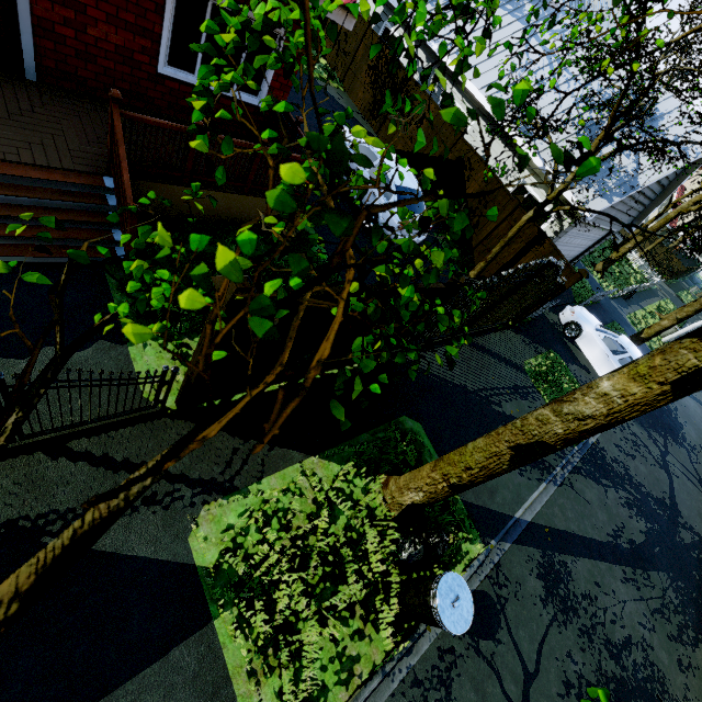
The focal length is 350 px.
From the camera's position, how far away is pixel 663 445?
13.6 meters

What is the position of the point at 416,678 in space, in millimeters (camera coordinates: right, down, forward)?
(880, 4413, 4730)

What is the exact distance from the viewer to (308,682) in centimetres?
397

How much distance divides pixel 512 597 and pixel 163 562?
5.83 meters

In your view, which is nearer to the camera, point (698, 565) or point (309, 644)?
point (309, 644)

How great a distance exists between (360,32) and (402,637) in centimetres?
1953

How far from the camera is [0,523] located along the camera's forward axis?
340 centimetres

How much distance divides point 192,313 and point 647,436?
16.3 m

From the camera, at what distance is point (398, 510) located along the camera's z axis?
559cm

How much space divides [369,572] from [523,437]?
3.01 metres

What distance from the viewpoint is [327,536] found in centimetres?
501

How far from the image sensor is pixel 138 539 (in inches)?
153

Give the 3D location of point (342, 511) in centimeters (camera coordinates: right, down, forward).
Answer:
(-12, 244, 532)

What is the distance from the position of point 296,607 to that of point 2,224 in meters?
6.13

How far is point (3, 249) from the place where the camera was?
178 inches

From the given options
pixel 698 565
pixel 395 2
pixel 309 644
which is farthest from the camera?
pixel 395 2

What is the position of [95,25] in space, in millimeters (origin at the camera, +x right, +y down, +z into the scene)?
(-3820, -4872, 5258)

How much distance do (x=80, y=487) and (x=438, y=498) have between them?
4452 mm

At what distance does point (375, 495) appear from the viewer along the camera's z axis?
568cm

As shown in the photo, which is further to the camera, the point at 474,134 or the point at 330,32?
the point at 474,134

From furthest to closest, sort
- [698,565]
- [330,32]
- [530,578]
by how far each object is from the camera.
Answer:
[698,565], [530,578], [330,32]

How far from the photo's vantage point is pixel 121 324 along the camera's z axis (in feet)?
16.3

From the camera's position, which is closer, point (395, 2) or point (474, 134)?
point (474, 134)
